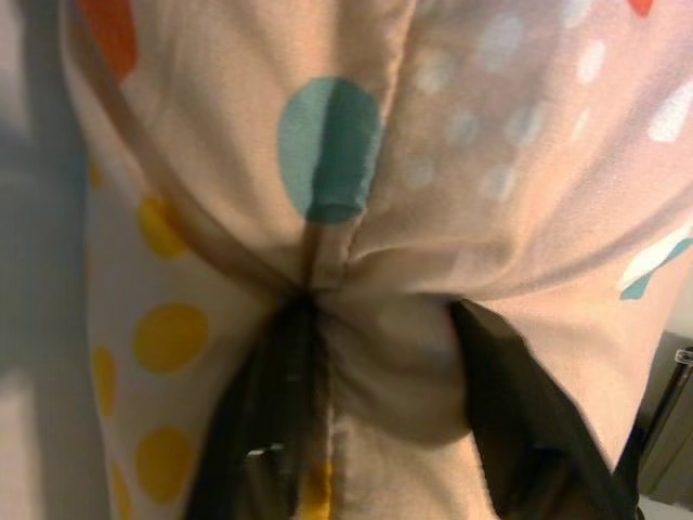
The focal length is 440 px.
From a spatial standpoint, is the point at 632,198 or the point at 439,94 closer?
the point at 439,94

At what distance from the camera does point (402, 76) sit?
75 millimetres

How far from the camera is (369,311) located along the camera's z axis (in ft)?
0.31

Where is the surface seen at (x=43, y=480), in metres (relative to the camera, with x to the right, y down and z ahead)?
(-0.079, 0.059, 0.114)

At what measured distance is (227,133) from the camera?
74mm

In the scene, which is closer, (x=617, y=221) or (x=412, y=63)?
(x=412, y=63)

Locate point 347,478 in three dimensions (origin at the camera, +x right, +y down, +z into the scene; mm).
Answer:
(0, 51, 99)

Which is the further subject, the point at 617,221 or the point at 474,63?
the point at 617,221

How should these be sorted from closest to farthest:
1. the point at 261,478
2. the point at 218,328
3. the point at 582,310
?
1. the point at 261,478
2. the point at 218,328
3. the point at 582,310

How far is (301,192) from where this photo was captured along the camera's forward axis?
83 mm

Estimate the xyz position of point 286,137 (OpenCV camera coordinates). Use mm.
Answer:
(-11, -21, 77)

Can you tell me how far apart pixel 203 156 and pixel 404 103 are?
3.7 centimetres

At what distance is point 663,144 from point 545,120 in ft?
0.15

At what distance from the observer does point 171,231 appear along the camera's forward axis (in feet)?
0.28

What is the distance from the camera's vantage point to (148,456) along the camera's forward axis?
0.09 m

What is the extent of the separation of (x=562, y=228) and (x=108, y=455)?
0.12 meters

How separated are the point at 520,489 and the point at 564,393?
1.8cm

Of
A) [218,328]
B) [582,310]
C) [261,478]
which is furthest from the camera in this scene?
[582,310]

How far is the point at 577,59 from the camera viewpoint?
0.08 metres

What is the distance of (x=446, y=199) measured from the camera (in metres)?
0.08

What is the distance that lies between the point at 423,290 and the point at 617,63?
58mm

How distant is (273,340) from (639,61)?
93mm

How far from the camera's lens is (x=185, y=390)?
0.299ft
